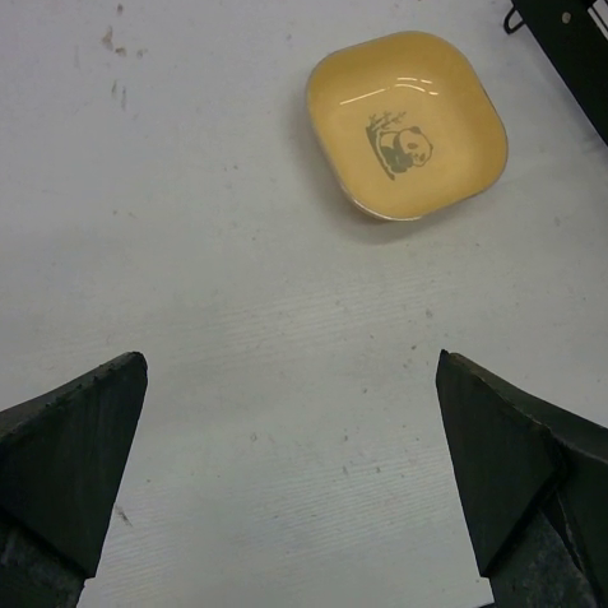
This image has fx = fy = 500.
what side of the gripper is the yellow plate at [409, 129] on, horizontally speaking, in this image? Right
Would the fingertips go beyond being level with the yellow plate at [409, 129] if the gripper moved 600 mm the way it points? Yes
